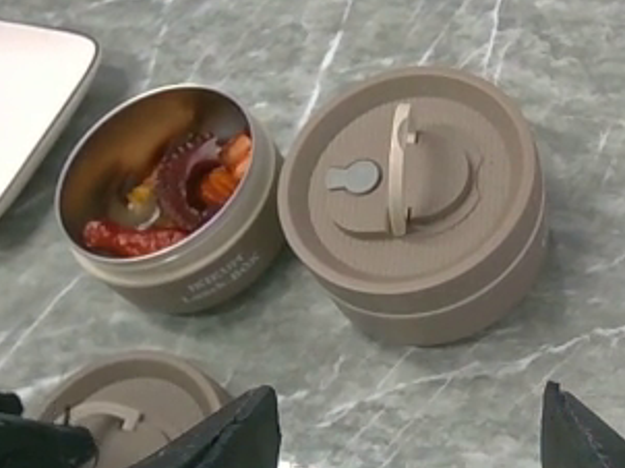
A person stands in front of the camera, facing it. Which of their hands, left or right, is farther from the lid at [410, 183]?
Answer:
Right.
Trimming one side off the image so that the lid is cut out, which side goes, the left or right?
Answer:
Right.
